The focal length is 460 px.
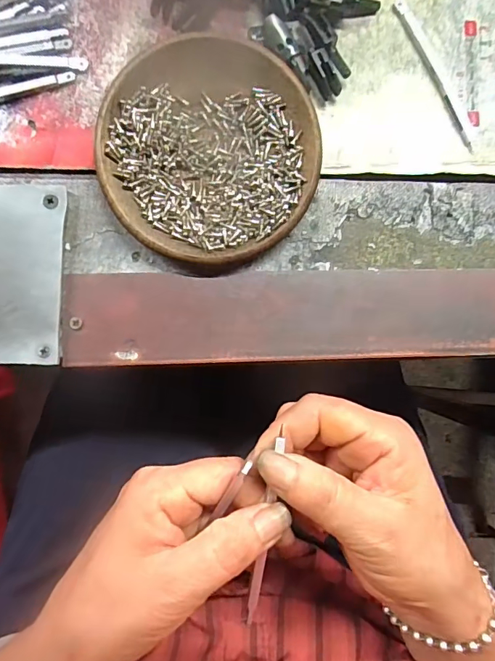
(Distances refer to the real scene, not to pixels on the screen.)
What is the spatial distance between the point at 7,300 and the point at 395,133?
0.23 meters

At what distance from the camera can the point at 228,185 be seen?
0.25m

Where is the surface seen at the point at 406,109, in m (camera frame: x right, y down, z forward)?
(0.090, -0.125, 0.264)

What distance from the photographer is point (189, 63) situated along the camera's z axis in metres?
0.24

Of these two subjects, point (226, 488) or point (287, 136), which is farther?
point (287, 136)

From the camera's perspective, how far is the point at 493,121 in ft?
0.87

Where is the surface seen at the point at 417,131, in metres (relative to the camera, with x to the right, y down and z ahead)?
(0.096, -0.112, 0.262)

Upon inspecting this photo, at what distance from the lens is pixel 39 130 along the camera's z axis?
0.823 feet

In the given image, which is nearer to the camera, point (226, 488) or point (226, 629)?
point (226, 488)

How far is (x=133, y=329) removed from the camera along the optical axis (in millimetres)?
250

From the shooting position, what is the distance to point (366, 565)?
0.637ft

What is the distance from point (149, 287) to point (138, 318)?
0.02 m

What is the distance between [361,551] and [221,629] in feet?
0.44

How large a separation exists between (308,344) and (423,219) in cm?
9.8

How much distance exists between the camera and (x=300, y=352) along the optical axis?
0.26 meters

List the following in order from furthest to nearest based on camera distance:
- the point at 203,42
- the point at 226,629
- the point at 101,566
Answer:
the point at 226,629 → the point at 203,42 → the point at 101,566

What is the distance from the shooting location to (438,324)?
259 millimetres

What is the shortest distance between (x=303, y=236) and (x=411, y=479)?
0.14 meters

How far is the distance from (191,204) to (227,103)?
0.190ft

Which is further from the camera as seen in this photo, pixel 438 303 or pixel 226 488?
pixel 438 303

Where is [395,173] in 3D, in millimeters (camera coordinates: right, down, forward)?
(83, -88, 259)

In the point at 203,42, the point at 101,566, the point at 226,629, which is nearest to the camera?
the point at 101,566

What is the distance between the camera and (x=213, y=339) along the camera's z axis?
9.91 inches
